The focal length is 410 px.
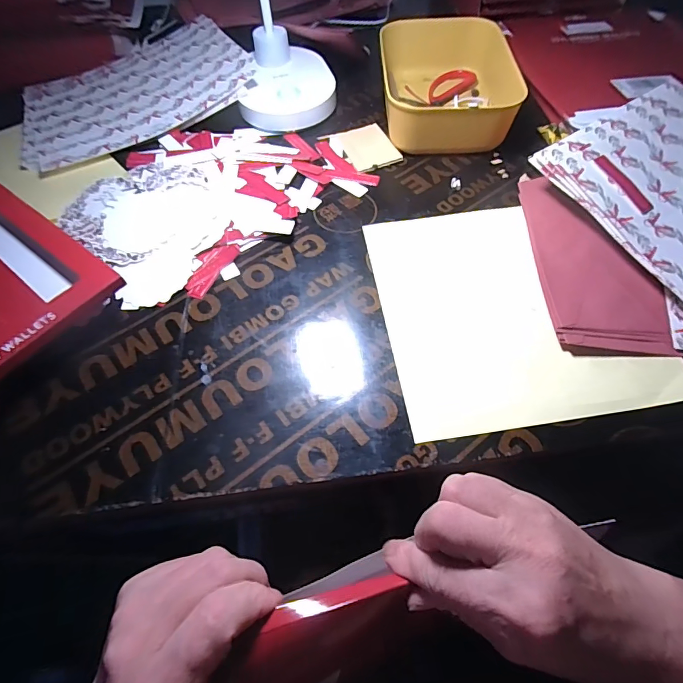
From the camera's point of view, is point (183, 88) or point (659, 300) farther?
point (183, 88)

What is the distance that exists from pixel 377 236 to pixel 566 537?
280 mm

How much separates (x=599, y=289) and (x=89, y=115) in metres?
0.591

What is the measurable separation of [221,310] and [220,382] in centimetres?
6.8

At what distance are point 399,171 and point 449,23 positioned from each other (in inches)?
8.39

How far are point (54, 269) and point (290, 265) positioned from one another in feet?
0.633

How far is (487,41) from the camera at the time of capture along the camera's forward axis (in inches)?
19.19

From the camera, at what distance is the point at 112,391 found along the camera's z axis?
308 mm

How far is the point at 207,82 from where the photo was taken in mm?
493

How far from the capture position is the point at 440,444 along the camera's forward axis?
0.281 meters

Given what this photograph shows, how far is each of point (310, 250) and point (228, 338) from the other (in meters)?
0.114

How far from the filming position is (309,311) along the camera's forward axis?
0.344m

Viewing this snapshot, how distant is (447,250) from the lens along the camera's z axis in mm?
381

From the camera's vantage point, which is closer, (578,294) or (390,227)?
(578,294)

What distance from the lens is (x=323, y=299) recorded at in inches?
13.73

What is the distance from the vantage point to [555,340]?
0.317 meters

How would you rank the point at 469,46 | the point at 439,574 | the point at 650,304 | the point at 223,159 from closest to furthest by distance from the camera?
the point at 439,574 → the point at 650,304 → the point at 223,159 → the point at 469,46

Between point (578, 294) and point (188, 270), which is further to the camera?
point (188, 270)

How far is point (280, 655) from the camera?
0.641 feet

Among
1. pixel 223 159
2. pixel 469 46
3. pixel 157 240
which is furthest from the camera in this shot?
pixel 469 46

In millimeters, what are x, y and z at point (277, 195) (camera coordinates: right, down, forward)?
(-64, -147, 410)

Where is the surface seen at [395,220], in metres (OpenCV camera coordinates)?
(0.052, -0.117, 0.394)

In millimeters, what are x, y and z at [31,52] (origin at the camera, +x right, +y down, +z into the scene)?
(-436, -406, 571)
